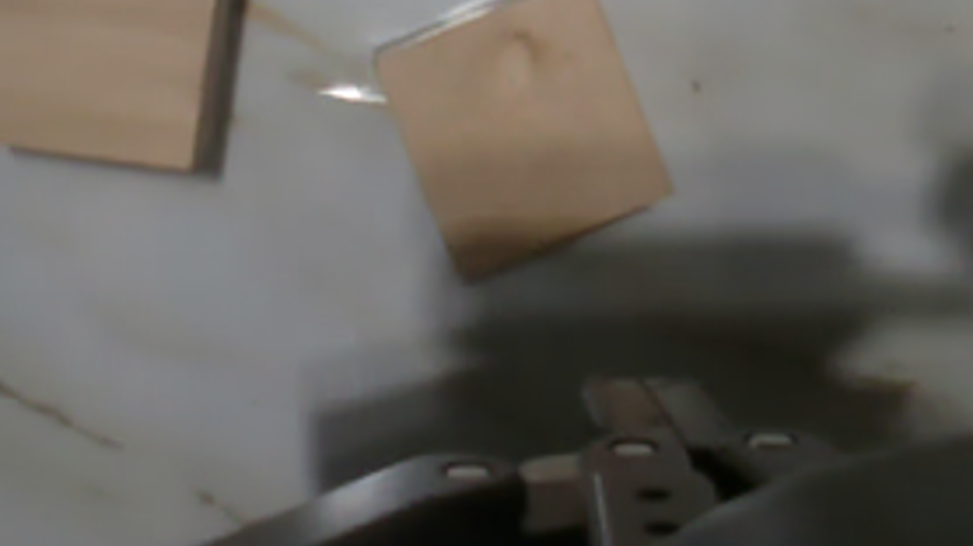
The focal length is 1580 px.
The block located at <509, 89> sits 327 mm from the camera.
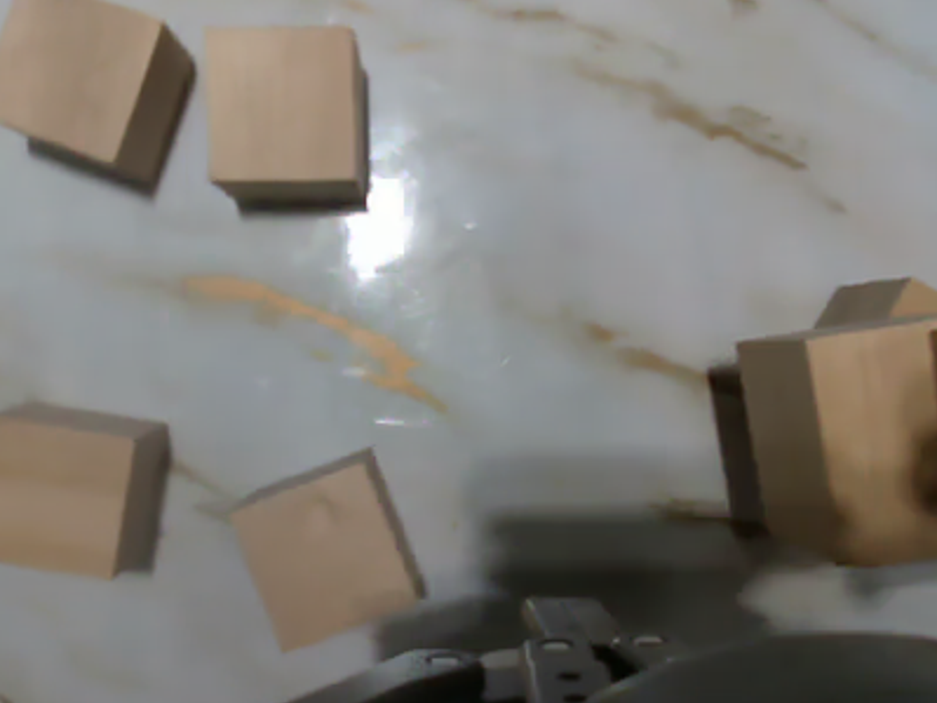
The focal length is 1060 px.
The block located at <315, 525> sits 346 mm from the camera.
